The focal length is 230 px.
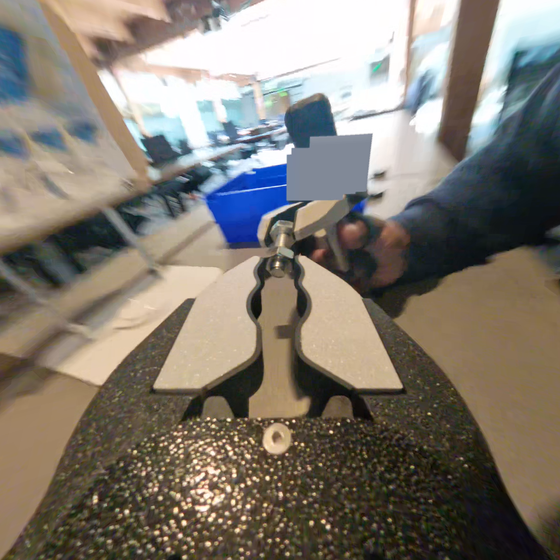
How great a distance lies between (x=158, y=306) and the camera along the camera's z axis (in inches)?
13.42

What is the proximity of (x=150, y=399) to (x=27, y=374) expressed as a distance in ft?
1.244

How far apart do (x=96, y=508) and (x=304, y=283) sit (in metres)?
0.084

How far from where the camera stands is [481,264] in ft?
0.950

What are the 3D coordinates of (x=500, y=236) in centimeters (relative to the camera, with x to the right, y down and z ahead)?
(26.3, -5.2, 28.0)

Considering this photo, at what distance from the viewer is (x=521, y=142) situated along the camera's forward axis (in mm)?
253

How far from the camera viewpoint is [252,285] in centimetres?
10.1

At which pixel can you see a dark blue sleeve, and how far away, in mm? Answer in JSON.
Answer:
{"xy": [484, 194], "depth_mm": 271}

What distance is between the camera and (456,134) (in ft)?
4.529

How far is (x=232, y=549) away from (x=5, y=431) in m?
0.349

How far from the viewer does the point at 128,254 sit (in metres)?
0.570

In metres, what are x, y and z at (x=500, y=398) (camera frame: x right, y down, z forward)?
(0.157, 0.085, 0.167)

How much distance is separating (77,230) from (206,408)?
2282mm

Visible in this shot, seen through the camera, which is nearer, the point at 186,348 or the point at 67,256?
the point at 186,348

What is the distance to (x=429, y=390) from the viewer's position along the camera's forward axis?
0.203 feet

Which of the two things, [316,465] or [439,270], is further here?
[439,270]

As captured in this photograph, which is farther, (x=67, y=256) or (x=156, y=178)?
(x=156, y=178)

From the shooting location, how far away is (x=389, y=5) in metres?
4.158

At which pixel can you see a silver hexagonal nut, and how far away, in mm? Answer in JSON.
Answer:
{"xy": [283, 250], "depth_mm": 133}
